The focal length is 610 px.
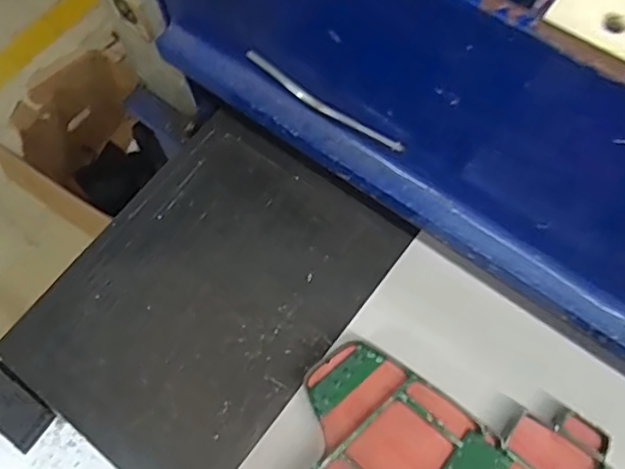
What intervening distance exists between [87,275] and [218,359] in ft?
0.536

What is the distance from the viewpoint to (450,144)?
0.411 metres

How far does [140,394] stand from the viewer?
0.558 meters

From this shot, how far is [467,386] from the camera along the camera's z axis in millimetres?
553

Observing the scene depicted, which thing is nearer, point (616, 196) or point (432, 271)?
point (616, 196)

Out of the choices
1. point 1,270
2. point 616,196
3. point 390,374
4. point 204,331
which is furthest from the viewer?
point 1,270

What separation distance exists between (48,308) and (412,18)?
457mm

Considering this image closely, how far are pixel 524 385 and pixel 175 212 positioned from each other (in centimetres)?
38.1

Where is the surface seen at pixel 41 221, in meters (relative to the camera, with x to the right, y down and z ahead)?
(-0.849, -0.042, 1.895)

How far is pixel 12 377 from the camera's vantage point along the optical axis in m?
0.585

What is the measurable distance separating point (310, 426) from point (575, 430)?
0.219 meters

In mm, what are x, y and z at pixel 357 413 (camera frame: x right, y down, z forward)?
(38, 151, 512)

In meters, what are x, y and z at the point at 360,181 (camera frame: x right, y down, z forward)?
(0.038, -0.042, 0.487)

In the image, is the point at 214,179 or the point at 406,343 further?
the point at 214,179

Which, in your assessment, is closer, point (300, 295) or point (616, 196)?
point (616, 196)

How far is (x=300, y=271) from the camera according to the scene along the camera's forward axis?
0.593m

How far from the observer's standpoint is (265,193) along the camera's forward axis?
2.081 feet

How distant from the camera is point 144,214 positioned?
2.062 ft

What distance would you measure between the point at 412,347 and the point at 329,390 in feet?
0.323

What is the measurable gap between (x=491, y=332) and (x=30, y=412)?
0.445m

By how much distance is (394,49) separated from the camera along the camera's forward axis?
376mm

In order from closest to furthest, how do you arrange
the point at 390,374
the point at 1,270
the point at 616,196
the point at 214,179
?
the point at 616,196 → the point at 390,374 → the point at 214,179 → the point at 1,270

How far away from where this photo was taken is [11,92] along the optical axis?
6.585 ft
